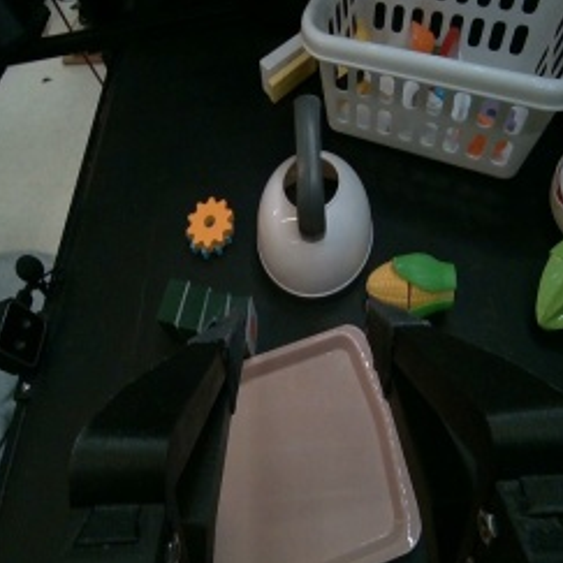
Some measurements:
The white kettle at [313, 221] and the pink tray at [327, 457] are 0.15 m apart.
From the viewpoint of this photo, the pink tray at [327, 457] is 0.31 m away.
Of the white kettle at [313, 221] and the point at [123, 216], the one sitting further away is the point at [123, 216].
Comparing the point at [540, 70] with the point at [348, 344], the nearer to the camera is the point at [348, 344].
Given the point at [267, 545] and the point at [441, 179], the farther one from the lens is the point at [441, 179].
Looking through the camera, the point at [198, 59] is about 0.58 m away.
